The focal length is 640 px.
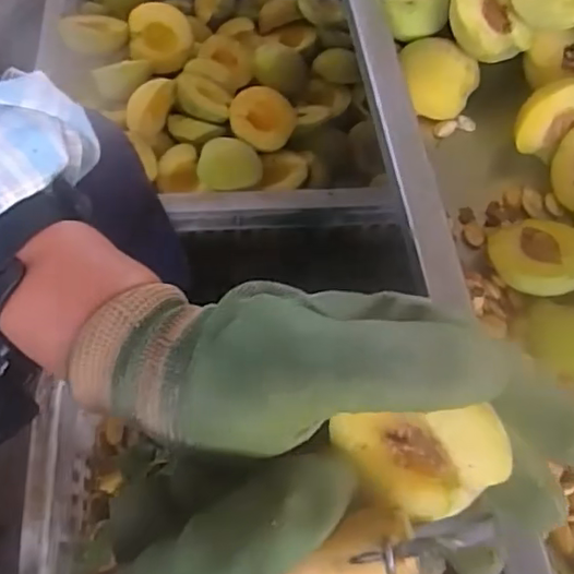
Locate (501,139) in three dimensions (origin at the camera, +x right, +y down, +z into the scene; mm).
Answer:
(141, -98, 417)

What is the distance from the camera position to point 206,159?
54.1 centimetres

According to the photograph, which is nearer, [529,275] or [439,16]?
[529,275]

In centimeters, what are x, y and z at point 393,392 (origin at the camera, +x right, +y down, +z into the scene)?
(3.1, 3.1, 19.3)

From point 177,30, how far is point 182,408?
47.5 cm

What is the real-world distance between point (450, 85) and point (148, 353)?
0.278 meters

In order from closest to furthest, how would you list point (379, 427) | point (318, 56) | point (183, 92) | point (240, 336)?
point (240, 336) < point (379, 427) < point (183, 92) < point (318, 56)

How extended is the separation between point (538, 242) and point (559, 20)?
132 millimetres

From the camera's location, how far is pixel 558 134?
1.286 feet

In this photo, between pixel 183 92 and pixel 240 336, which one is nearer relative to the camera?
pixel 240 336

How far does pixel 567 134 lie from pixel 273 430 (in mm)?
284

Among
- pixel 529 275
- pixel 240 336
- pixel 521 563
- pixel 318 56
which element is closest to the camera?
pixel 240 336

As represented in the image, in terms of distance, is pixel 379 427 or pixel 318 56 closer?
pixel 379 427

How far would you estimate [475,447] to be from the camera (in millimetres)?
212

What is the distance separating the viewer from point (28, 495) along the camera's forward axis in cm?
41.9

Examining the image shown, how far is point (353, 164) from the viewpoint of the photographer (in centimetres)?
62.0

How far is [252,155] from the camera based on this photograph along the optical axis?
0.545 m

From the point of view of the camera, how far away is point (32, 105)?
263 millimetres

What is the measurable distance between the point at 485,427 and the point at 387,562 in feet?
0.171

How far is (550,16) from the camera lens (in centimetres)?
36.1

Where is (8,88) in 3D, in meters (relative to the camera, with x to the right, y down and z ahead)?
(-0.118, -0.084, 0.258)

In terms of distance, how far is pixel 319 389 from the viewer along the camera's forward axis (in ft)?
0.639

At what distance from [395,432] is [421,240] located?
0.129 m
